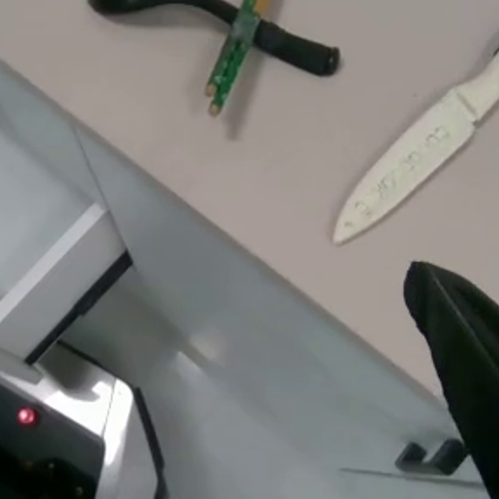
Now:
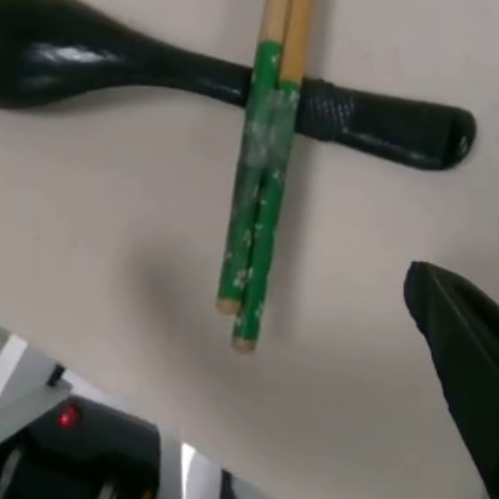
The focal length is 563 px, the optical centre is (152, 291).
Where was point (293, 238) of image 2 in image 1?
[245, 94]
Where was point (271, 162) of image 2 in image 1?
[241, 39]
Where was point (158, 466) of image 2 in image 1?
[97, 481]
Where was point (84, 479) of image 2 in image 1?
[21, 492]
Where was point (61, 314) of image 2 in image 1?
[115, 111]
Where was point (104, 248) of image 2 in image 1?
[146, 84]
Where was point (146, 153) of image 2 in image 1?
[177, 47]
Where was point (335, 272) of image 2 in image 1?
[263, 112]
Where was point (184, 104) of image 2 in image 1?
[201, 30]
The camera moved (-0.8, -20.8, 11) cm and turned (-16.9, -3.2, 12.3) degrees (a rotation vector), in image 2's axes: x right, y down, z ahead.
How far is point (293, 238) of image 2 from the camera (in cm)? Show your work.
Same point in image 1: (245, 94)
Lens distortion: small
Without the rotation = (245, 94) rotated by (16.9, 3.2, -12.3) degrees = (224, -146)
Shift in y = -146 - 238 = -384 px
Pixels from centre = -146 - 291 = -437 px
Depth = (focal length × move down - pixels from centre × move ahead) / shift = (563 × (-20.8) - (-437) × 11) / (-384) = (-11710.4 - (-4807)) / (-384) = -6903.4 / (-384) = 18.0 cm
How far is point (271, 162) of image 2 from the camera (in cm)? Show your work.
Same point in image 1: (241, 39)
Lens distortion: small
Without the rotation = (241, 39) rotated by (16.9, 3.2, -12.3) degrees = (207, -223)
Shift in y = -223 - 162 = -385 px
Pixels from centre = -223 - 291 = -514 px
Depth = (focal length × move down - pixels from centre × move ahead) / shift = (563 × (-20.8) - (-514) × 11) / (-385) = (-11710.4 - (-5654)) / (-385) = -6056.4 / (-385) = 15.7 cm
